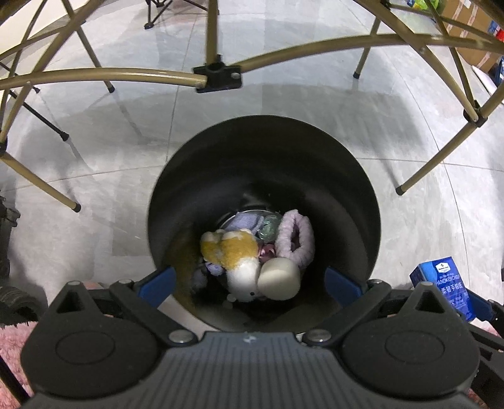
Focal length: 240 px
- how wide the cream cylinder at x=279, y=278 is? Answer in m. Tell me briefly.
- The cream cylinder at x=279, y=278 is roughly 0.061 m across.
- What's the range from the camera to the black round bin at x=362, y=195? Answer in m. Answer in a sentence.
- The black round bin at x=362, y=195 sits 0.221 m from the camera.
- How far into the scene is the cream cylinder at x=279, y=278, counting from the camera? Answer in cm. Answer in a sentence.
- From the lens, the cream cylinder at x=279, y=278 is about 31.5 cm away.
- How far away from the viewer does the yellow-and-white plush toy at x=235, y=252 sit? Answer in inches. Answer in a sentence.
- In camera coordinates, the yellow-and-white plush toy at x=235, y=252 has a depth of 13.0 in.
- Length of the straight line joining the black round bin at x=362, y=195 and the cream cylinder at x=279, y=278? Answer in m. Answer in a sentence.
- A straight line from the black round bin at x=362, y=195 to the cream cylinder at x=279, y=278 would be 0.163 m long.
